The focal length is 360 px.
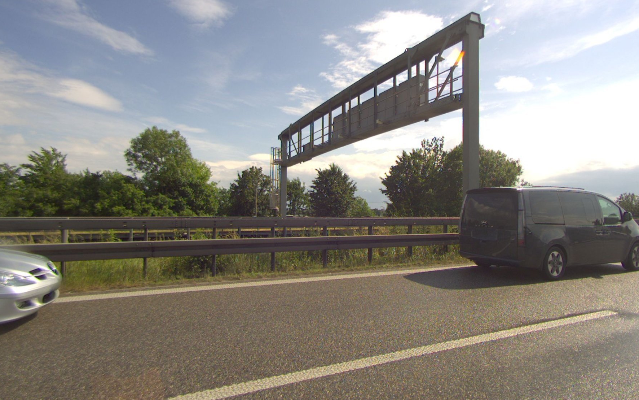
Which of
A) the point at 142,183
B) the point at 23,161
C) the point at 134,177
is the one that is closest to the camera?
the point at 134,177

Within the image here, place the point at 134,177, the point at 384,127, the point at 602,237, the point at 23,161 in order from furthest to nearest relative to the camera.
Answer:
the point at 23,161 → the point at 134,177 → the point at 384,127 → the point at 602,237

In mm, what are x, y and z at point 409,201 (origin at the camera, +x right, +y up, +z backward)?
(10933, -167, -42606)

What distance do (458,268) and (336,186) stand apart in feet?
117

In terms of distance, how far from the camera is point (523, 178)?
47.0m

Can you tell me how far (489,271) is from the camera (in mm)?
7909

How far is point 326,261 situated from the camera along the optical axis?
925 centimetres

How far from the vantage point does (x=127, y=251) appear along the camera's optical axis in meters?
6.68

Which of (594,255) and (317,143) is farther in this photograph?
(317,143)

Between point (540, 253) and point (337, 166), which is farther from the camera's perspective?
point (337, 166)

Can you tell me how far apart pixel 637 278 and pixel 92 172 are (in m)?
34.2

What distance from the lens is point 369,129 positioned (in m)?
17.9

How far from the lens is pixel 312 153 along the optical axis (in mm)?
25251

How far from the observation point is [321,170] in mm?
46803

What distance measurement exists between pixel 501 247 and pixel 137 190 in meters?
28.3

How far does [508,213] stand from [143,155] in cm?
3313

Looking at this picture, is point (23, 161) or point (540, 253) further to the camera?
point (23, 161)

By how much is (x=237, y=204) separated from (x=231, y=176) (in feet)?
12.2

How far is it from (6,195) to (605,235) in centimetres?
4086

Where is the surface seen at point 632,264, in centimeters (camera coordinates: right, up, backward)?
(811, -161, -900)

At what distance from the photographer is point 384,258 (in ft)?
31.8

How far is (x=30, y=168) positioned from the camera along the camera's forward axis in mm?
36924

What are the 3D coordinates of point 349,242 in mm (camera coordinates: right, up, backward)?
(751, -987, -8674)
